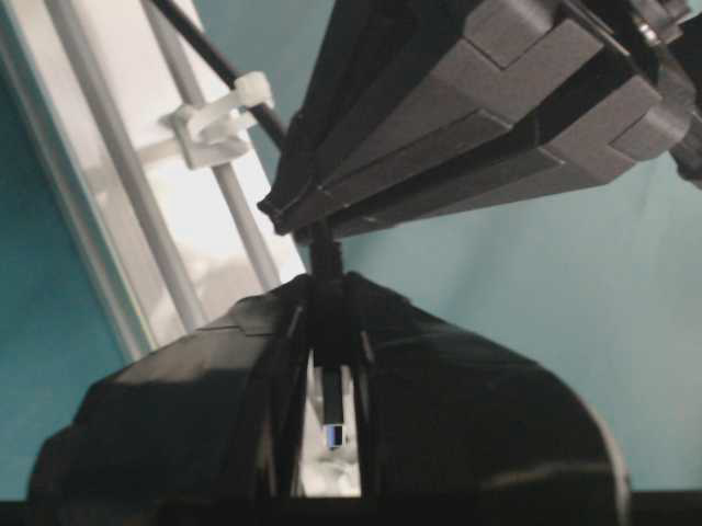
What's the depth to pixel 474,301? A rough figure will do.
~31 cm
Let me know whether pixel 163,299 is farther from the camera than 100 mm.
yes
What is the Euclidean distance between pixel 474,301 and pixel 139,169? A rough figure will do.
~17 cm
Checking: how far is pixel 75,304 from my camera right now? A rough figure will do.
~21 cm
